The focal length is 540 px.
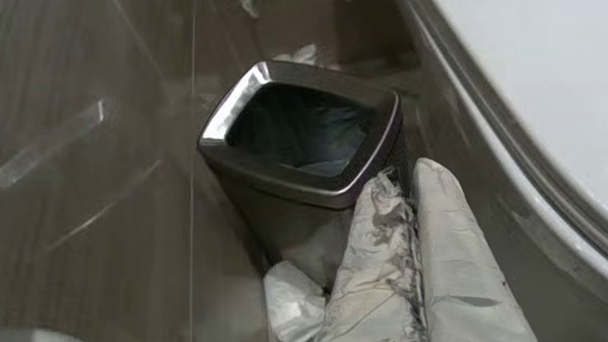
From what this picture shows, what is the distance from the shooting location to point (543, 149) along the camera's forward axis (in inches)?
15.49

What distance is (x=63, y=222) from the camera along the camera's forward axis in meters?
0.43

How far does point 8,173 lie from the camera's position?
391mm

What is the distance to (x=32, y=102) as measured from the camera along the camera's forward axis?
438 millimetres

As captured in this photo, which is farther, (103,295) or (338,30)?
(338,30)

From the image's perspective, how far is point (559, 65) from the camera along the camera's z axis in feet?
1.42

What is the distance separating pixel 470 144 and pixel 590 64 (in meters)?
0.12

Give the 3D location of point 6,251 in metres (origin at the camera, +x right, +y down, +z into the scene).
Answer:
(-0.194, 0.054, 0.369)

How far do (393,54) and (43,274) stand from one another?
92.2 centimetres

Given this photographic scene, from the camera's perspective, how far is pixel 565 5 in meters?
0.47

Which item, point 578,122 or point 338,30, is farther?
point 338,30

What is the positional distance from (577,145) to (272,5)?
2.658 ft

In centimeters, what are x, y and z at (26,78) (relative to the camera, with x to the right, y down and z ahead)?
(-20.9, -6.8, 43.6)

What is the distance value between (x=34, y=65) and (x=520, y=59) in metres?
0.39

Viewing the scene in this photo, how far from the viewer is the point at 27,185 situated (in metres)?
0.41

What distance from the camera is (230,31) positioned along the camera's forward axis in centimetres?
113.6

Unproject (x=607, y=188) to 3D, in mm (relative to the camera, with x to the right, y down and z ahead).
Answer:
(213, 12, 361)

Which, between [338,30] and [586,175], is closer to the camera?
[586,175]

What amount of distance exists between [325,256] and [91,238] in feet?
1.23

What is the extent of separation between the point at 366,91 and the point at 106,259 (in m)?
0.39

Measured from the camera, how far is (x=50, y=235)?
411mm
